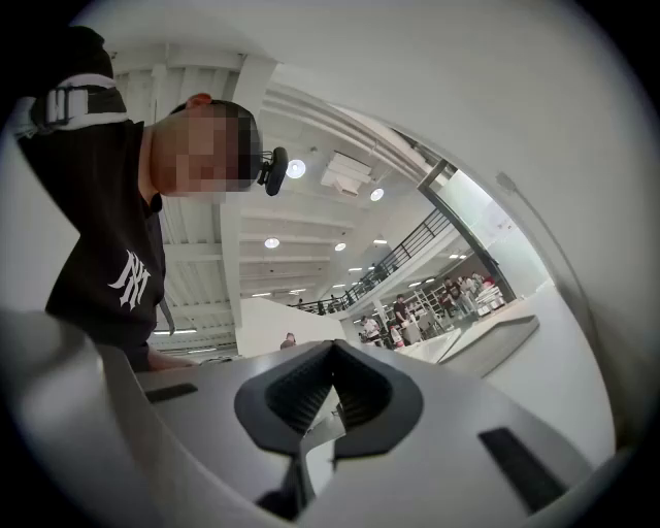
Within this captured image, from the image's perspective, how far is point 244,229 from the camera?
4633 mm

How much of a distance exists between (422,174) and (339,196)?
2.84m

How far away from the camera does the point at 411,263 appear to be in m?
5.00

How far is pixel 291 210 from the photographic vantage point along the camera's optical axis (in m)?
4.79

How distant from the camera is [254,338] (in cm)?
382.3

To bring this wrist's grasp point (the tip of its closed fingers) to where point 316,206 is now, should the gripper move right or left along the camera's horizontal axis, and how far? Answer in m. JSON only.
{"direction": "left", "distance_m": 0.582}

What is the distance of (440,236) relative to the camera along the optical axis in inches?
165.25

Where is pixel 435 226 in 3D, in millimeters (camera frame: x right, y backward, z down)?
(3300, -4476, -1284)

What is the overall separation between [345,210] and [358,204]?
500mm

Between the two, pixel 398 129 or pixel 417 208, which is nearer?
pixel 398 129

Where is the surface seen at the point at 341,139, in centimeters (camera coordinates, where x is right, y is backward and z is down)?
(20.7, -342.1, -328.7)

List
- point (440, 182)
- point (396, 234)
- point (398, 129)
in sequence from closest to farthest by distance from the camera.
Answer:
point (398, 129) < point (440, 182) < point (396, 234)

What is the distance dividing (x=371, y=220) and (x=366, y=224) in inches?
10.59

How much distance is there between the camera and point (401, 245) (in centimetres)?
537.4

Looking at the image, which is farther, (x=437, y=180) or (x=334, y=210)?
(x=334, y=210)

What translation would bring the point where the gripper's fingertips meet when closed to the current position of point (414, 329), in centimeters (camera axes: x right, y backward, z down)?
(171.1, -287.8, 130.1)

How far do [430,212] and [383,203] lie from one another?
1810 millimetres

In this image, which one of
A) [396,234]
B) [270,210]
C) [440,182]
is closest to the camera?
[440,182]

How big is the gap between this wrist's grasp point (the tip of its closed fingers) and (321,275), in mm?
7844

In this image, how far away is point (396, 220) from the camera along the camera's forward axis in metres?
5.42

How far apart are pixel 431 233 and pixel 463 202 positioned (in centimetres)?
340.8

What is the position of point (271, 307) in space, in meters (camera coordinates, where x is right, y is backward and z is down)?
(-2.051, -4.875, 1.388)

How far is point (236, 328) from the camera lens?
147.10 inches

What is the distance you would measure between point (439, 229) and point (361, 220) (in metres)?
2.96

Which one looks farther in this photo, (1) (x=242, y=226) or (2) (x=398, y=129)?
(1) (x=242, y=226)

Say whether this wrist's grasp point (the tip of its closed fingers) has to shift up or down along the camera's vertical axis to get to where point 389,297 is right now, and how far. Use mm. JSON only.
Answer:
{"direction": "down", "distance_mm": 1299}

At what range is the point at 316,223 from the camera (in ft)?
18.05
